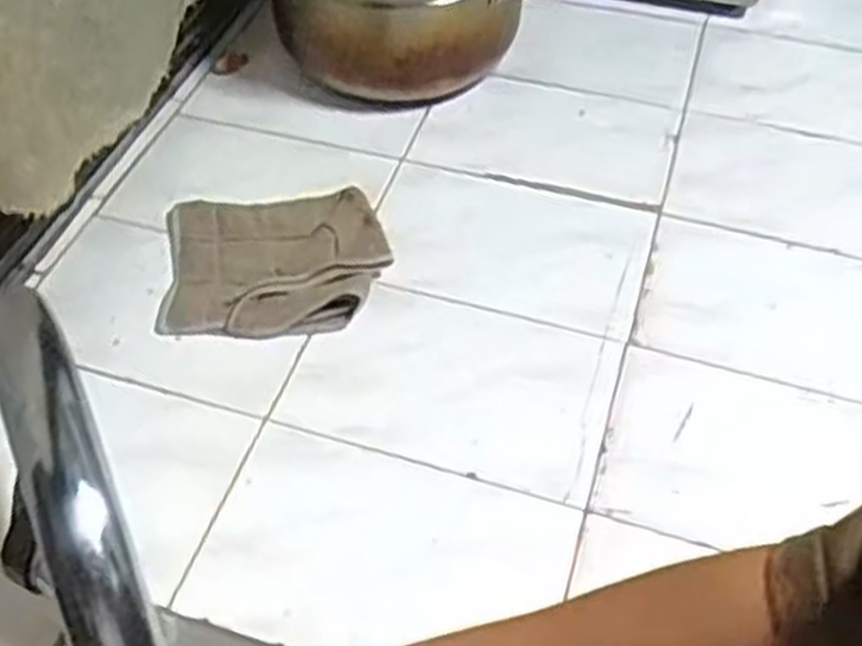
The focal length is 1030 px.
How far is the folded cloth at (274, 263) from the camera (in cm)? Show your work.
Opposite edges: (171, 273), (393, 254)
True span ≈ 17.2 cm
Apparent span = sqrt((393 - 171)^2 + (273 - 254)^2) = 223 px
Depth = focal length * true span / apparent span = 1030 * 17.2 / 223 = 79.4 cm
